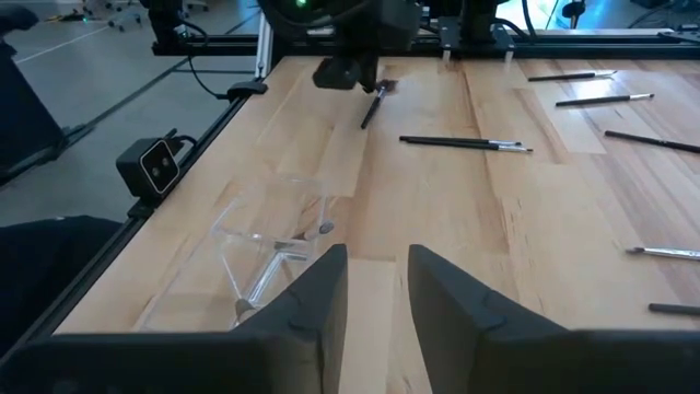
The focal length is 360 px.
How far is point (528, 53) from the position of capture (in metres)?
0.620

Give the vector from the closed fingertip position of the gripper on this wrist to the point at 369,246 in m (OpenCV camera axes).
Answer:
(0.008, 0.022, 0.195)

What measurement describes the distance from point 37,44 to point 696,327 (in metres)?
5.214

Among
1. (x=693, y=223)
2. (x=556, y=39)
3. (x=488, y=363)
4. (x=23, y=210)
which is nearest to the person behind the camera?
(x=488, y=363)

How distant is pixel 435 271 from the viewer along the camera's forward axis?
85 mm

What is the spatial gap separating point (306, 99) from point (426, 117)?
0.598 ft

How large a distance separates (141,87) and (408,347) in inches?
123.05

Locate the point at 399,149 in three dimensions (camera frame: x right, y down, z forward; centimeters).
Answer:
(6.2, -5.9, 41.8)

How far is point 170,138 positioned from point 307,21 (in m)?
0.192

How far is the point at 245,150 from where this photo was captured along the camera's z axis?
43.2 cm

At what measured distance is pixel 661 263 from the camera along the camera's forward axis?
0.277m

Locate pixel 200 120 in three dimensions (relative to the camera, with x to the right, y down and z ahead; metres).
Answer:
(-0.928, -0.498, 2.247)

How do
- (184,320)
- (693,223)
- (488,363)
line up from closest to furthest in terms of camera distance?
(488,363), (184,320), (693,223)

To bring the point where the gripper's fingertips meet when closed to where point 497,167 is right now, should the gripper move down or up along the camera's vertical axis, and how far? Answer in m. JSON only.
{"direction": "up", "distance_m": 0.052}

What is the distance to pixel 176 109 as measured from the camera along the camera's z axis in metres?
2.392

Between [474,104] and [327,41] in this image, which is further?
[327,41]

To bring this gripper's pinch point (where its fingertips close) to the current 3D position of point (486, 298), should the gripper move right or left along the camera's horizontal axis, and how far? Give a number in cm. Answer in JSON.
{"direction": "right", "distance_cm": 1.8}

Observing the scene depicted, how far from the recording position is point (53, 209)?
163.0 centimetres

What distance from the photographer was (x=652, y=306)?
0.248 m

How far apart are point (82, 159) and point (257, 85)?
1932mm

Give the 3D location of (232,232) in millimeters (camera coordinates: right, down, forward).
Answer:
(-105, 30, 325)

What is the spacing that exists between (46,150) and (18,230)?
75.81 inches

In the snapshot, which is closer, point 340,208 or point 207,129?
point 340,208

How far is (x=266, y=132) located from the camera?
1.518 ft

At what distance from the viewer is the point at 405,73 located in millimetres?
592

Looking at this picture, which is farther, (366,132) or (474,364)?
(366,132)

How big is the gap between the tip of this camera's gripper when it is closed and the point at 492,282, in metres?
0.196
